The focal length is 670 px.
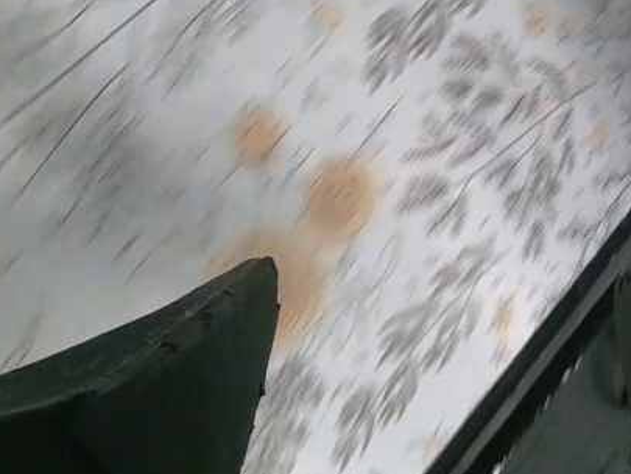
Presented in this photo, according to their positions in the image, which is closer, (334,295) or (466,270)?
(334,295)

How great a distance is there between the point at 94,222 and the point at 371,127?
0.097m

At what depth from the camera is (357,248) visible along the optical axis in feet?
0.823

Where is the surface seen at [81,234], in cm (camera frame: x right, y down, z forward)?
(-6.5, -0.1, 21.0)

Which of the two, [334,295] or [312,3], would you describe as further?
[334,295]

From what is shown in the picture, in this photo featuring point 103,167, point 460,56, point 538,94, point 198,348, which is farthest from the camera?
point 538,94

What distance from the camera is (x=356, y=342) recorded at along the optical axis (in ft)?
0.842

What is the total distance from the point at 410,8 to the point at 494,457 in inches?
7.80

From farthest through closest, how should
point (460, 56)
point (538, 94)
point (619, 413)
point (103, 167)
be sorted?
1. point (619, 413)
2. point (538, 94)
3. point (460, 56)
4. point (103, 167)

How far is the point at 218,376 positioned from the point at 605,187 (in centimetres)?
24.8

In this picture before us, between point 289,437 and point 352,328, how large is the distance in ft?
0.145

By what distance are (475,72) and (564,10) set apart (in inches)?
2.32

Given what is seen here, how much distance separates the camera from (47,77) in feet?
0.654

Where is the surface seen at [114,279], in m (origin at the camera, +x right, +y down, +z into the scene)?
(-0.058, 0.012, 0.216)

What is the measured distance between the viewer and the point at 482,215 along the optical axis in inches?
10.81

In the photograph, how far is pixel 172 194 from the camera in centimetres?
21.9

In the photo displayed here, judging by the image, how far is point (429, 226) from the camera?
264 millimetres

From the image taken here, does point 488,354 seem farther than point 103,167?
Yes

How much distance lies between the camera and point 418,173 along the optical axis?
257mm

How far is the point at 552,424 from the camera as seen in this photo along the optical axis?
12.15 inches

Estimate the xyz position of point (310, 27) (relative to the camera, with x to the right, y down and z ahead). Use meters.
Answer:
(-0.001, -0.071, 0.229)

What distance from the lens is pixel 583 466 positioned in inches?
12.74

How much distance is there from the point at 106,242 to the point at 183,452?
0.119 m
